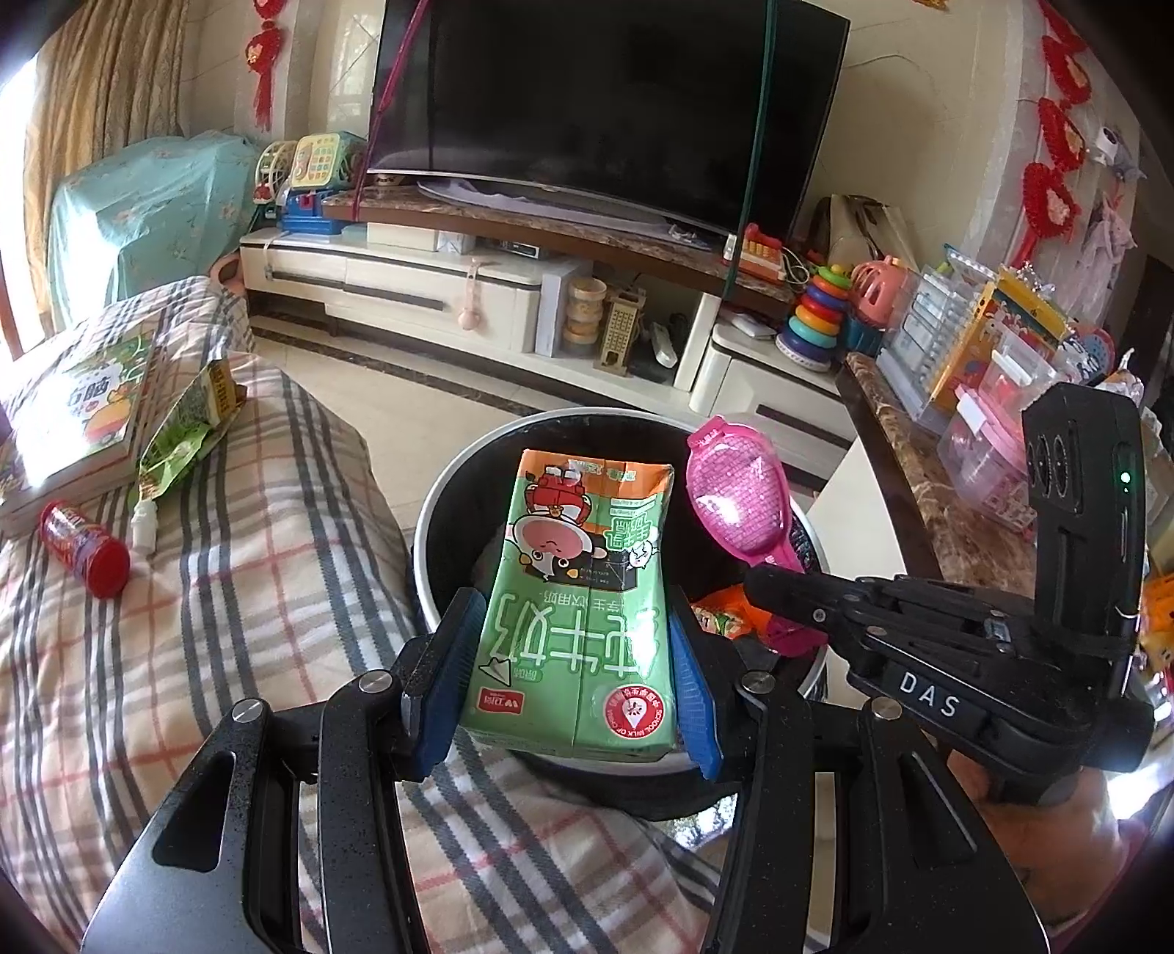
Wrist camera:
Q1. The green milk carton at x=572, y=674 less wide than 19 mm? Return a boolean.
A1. false

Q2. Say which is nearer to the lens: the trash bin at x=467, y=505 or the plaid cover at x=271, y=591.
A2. plaid cover

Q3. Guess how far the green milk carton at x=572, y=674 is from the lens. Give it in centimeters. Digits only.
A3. 9.5

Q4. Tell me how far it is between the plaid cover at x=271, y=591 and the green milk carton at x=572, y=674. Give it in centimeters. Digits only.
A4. 15.5

